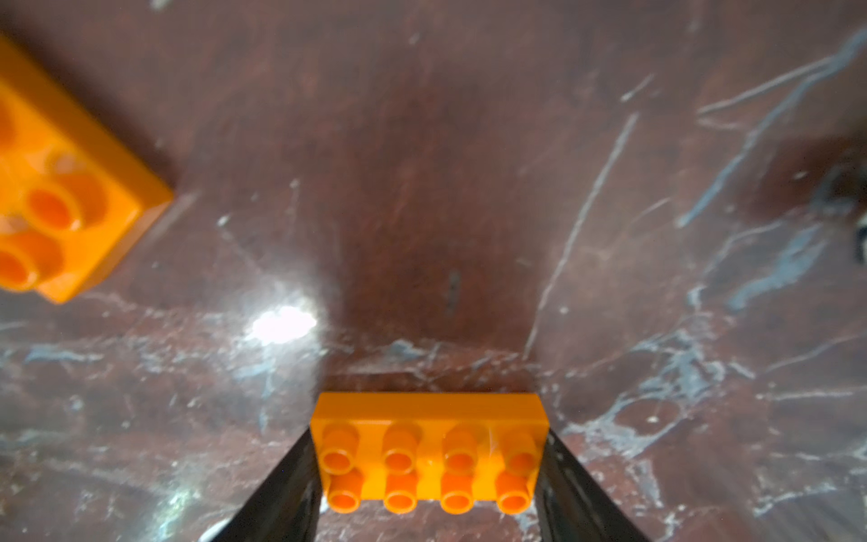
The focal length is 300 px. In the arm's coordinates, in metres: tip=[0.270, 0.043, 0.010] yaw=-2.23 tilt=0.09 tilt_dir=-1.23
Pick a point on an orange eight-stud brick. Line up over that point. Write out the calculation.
Orange eight-stud brick: pixel (430, 461)
Going straight down, the gripper lands at: (428, 439)
Gap right in the picture ≈ 0.001 m
Gap up in the picture ≈ 0.004 m
Picture right, in the arm's axes = (cos(yaw), sin(yaw)) = (cos(-2.23), sin(-2.23)) = (-0.612, -0.790)
Picture up, in the arm's axes = (-sin(yaw), cos(yaw)) = (0.790, -0.612)
Move = gap right * picture right + gap up * picture up = 0.001 * (-0.612, -0.790) + 0.004 * (0.790, -0.612) = (0.003, -0.003) m
New position = tip + move = (0.270, 0.043) + (0.003, -0.003) = (0.273, 0.040) m
Distance to move = sqrt(0.003^2 + (-0.003)^2) = 0.004 m
Lined up before moving (within 0.02 m)? 0.004 < 0.02, so yes
